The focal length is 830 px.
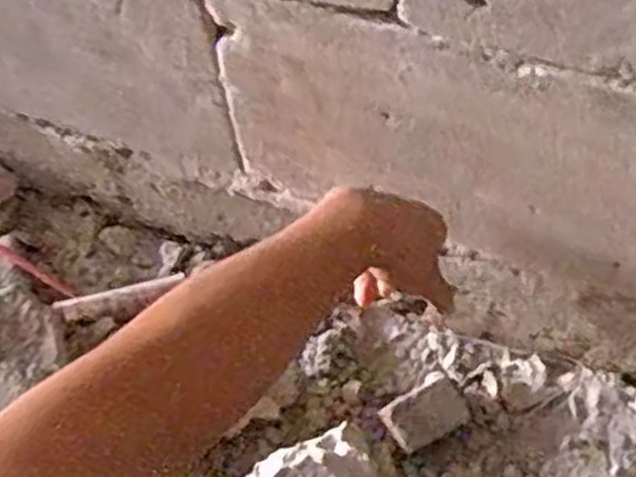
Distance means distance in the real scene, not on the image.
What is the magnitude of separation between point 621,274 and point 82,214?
0.519 meters

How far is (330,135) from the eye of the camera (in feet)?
1.959

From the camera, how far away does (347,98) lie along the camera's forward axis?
21.93 inches

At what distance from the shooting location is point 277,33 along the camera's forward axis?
1.734ft

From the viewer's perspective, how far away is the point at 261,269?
416 mm

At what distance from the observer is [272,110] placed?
1.962ft

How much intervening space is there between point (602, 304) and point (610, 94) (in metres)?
0.233

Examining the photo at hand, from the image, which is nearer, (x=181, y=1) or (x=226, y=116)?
(x=181, y=1)

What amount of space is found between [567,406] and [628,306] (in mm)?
136

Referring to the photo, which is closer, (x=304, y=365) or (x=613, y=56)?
(x=613, y=56)

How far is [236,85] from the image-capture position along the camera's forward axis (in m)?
0.590

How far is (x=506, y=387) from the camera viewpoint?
0.729 metres

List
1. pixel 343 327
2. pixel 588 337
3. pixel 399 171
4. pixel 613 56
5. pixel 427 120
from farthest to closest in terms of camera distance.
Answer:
1. pixel 343 327
2. pixel 588 337
3. pixel 399 171
4. pixel 427 120
5. pixel 613 56

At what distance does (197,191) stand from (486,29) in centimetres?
35.0

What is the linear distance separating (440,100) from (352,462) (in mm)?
296

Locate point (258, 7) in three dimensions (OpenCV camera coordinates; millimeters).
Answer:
(-35, -138, 514)

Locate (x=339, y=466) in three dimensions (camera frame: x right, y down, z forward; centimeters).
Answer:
(1.7, 18.1, 65.4)

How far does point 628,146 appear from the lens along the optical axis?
48.4 cm

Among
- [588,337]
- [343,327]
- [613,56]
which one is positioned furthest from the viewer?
[343,327]

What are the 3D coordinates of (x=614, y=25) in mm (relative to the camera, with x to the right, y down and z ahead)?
(150, -108, 426)

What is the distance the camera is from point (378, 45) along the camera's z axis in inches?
19.75

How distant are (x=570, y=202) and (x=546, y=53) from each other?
0.126m

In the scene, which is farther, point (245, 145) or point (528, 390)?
point (528, 390)
